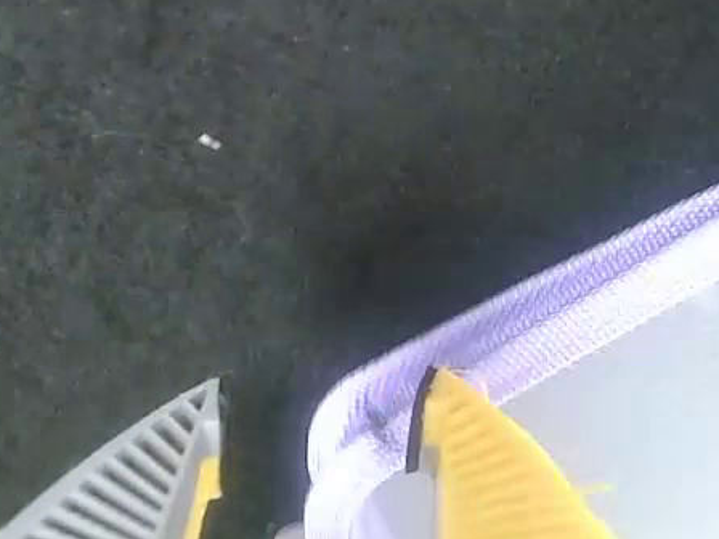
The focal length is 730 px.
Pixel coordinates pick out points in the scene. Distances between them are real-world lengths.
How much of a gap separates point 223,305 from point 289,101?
0.047 metres

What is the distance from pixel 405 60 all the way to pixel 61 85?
0.067 m

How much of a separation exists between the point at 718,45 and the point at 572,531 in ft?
0.356

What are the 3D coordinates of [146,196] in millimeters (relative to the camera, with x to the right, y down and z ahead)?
(-44, -15, 149)

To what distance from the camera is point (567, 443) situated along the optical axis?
155 mm

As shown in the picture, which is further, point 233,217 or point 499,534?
point 233,217

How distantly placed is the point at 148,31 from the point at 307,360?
0.078m

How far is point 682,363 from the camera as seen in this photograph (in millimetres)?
154

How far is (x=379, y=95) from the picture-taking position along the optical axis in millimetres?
147

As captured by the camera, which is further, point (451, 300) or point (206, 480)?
point (451, 300)

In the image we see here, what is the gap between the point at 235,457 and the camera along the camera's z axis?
0.574 feet

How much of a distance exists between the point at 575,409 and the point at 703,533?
0.046 m

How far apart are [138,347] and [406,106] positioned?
7.9 cm

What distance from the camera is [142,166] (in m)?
0.147

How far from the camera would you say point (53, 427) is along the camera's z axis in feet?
0.550

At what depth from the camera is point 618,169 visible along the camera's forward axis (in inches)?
6.24

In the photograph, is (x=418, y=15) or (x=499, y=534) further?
(x=418, y=15)

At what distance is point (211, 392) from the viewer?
120 mm

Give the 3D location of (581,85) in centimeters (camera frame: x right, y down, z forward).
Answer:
(4.4, -3.7, 15.1)

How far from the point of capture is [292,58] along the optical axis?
142mm

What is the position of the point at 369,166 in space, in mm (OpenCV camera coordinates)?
(2, -21, 152)
